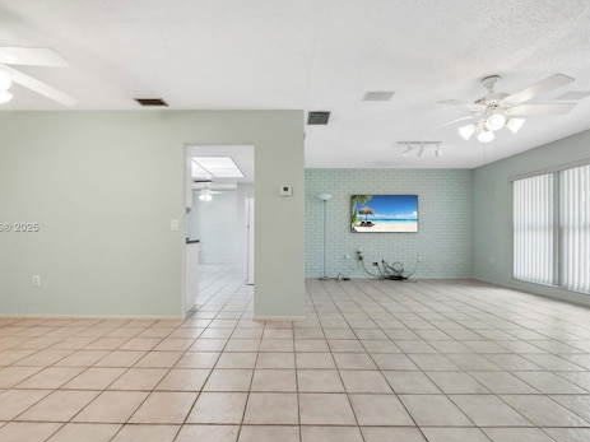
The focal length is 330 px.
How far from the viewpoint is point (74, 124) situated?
4274mm

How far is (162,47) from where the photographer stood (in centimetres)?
284

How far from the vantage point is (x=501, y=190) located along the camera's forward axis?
748cm

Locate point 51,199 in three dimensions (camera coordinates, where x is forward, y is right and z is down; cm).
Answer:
(425, -321, -28)

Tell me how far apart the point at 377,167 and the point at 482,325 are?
197 inches

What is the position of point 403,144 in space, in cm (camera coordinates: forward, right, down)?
(623, 198, -140)

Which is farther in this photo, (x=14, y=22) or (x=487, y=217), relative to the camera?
(x=487, y=217)

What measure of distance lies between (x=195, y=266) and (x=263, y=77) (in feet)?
9.64

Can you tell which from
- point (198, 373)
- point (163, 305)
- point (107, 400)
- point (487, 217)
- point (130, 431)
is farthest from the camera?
point (487, 217)

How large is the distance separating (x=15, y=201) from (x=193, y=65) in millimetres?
3149

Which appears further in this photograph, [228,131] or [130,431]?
[228,131]

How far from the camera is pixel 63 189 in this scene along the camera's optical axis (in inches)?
167

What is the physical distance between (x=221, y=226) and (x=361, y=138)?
6629 millimetres

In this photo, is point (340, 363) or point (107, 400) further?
point (340, 363)

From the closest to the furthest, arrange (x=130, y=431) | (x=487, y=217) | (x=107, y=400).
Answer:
(x=130, y=431), (x=107, y=400), (x=487, y=217)

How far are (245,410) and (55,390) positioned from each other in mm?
1413

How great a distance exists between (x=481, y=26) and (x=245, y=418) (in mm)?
3226

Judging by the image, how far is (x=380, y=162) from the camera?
781 centimetres

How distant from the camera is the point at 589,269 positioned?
5391 mm

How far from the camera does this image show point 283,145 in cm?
431

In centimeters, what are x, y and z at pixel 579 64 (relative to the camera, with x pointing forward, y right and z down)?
(319, 261, -144)

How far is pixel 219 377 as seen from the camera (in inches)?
100

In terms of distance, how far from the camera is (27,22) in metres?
2.45
